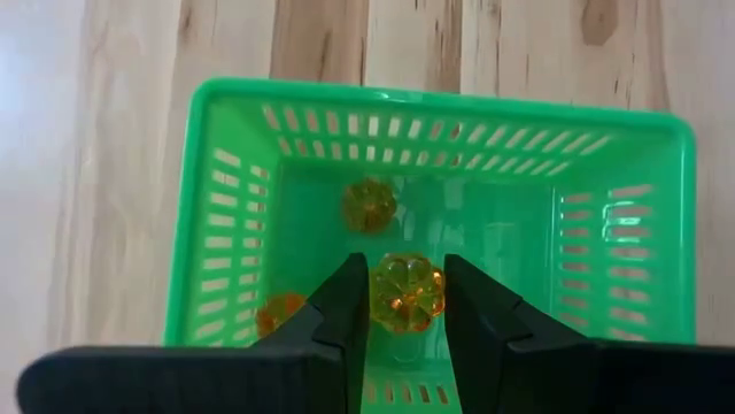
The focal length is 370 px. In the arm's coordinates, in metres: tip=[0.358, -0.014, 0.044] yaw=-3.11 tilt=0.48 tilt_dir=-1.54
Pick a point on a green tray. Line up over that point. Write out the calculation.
Green tray: pixel (231, 207)
Where the gripper would land: (394, 270)
Gap right in the image ≈ -0.058 m
Gap up in the image ≈ 0.023 m
Image right, in the arm's axes = (cos(yaw), sin(yaw)) = (cos(-3.11), sin(-3.11)) = (-1.000, -0.032)
Image up, in the arm's axes = (-sin(yaw), cos(yaw)) = (0.032, -1.000)
Move = gap right × image right + gap up × image up = -0.058 × (-1.000, -0.032) + 0.023 × (0.032, -1.000) = (0.059, -0.021) m
New position = tip + move = (0.358, -0.014) + (0.059, -0.021) = (0.417, -0.035) m
Distance to move = √(0.059² + (-0.021)²) = 0.063 m
Lined up already (within 0.02 m)? 0.063 ≥ 0.02, so no
